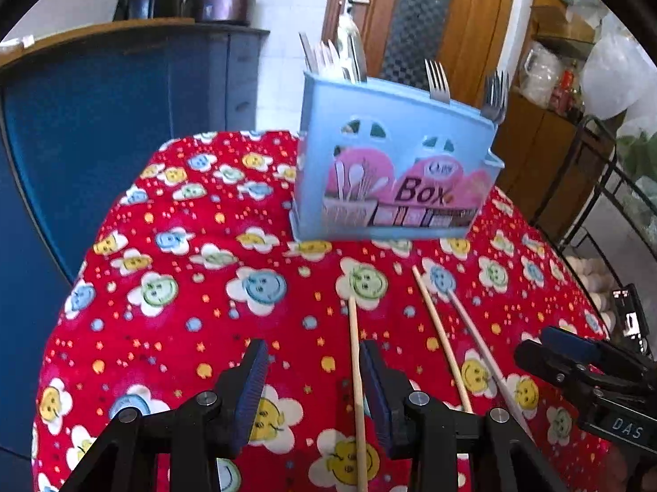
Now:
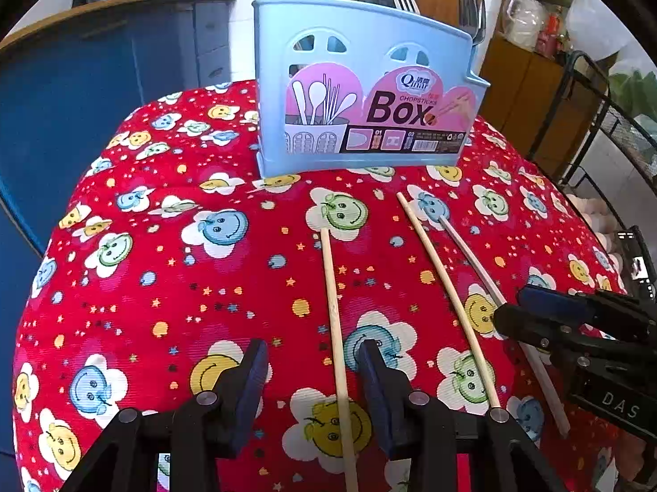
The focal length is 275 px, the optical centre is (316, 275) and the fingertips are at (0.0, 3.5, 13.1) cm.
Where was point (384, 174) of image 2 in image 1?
[403, 248]
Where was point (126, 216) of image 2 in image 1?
[167, 257]
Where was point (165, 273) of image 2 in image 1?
[211, 322]
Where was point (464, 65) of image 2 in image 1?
[484, 151]
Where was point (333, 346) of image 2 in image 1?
[354, 397]
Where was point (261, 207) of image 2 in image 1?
[298, 272]
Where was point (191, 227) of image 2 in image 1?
[235, 283]
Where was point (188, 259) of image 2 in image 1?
[232, 312]
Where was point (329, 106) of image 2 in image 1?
[364, 186]
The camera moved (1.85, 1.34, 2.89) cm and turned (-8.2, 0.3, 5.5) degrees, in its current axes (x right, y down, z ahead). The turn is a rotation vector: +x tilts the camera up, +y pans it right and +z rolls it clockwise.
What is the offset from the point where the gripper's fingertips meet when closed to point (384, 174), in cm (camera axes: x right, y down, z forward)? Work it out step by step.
Same point in image 1: (403, 248)
Lens distortion: too large to triangulate
Estimated depth ≈ 19.0 cm
Right of the camera ≈ 5.1 cm
Down from the camera ≈ -7.5 cm
Offset = (right, down, depth) - fingertips = (5.1, -7.5, 19.0) - (0.0, 3.5, 13.1) = (5.1, -11.0, 5.9) cm
Would closing now pinch that exact spot? no
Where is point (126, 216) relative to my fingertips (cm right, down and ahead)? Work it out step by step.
Same point in image 1: (167, 257)
Lens distortion: too large to triangulate
Estimated depth ≈ 17.2 cm
Right of the camera ≈ -14.7 cm
Down from the camera ≈ -4.5 cm
Offset = (right, down, depth) - fingertips = (-14.7, -4.5, 17.2) - (0.0, 3.5, 13.1) = (-14.7, -8.0, 4.1) cm
Would closing now pinch that exact spot? no
